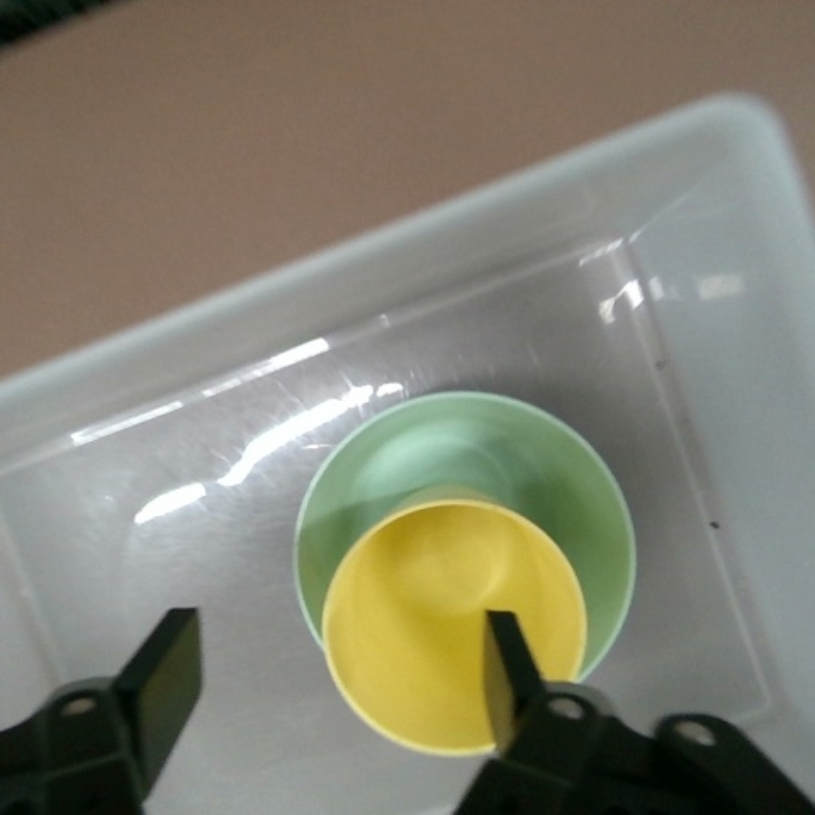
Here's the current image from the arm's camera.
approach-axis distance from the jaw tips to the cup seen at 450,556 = 10.7 centimetres
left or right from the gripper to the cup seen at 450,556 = Right
